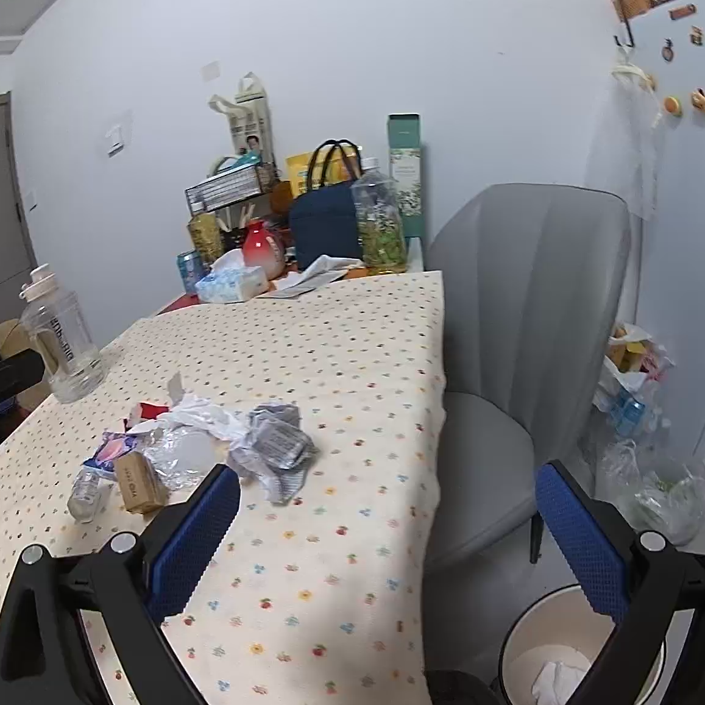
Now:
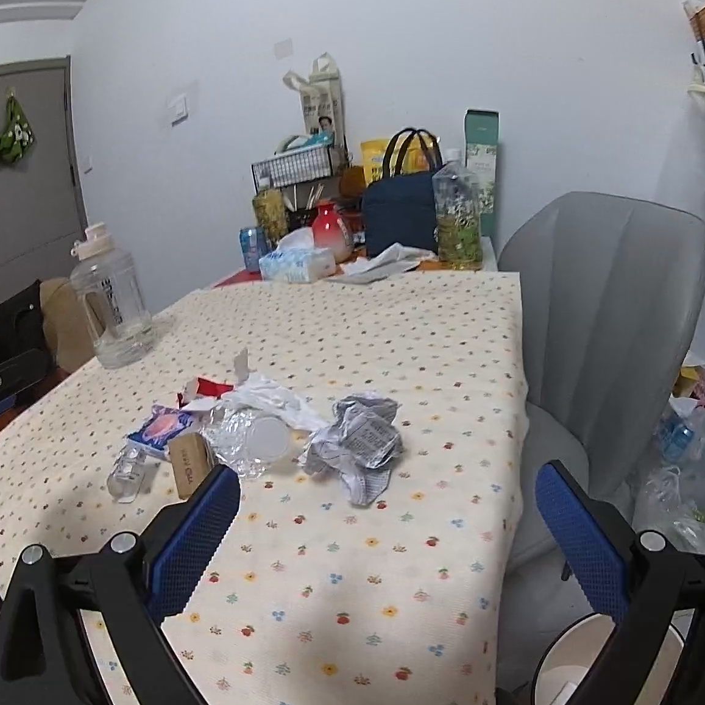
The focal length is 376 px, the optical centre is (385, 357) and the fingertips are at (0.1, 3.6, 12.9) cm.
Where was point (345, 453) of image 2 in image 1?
[256, 457]
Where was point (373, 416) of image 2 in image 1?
[276, 421]
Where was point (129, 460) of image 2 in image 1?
[84, 483]
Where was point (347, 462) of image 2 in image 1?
[258, 464]
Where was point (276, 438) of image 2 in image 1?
[205, 450]
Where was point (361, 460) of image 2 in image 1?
[274, 462]
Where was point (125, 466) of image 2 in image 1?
[81, 489]
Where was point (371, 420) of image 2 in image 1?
[276, 425]
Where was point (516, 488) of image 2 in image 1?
[428, 477]
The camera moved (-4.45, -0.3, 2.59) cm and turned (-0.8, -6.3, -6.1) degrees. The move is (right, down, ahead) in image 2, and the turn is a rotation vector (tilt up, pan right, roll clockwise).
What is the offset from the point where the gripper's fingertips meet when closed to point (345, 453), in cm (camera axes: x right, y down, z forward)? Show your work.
In image 1: (256, 457)
Lens distortion: too large to triangulate
Estimated depth ≈ 23.7 cm
Right of the camera ≈ -2.6 cm
Down from the camera ≈ 6.2 cm
From the fingertips = (right, down, depth) − fingertips = (-2.6, 6.2, 23.7) − (0.1, 3.6, 12.9) = (-2.7, 2.6, 10.8) cm
Between the fingers? no
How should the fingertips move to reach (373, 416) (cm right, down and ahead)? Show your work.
In image 1: (276, 421)
Lens distortion: too large to triangulate
Estimated depth ≈ 23.6 cm
Right of the camera = (x − centre x) × depth / focal length = (373 − 385) × 23.6 / 376 = -0.8 cm
Down from the camera = (y − centre y) × depth / focal length = (416 − 357) × 23.6 / 376 = 3.7 cm
From the fingertips = (right, down, depth) − fingertips = (-0.8, 3.7, 23.6) − (0.1, 3.6, 12.9) = (-0.9, 0.1, 10.7) cm
Between the fingers? no
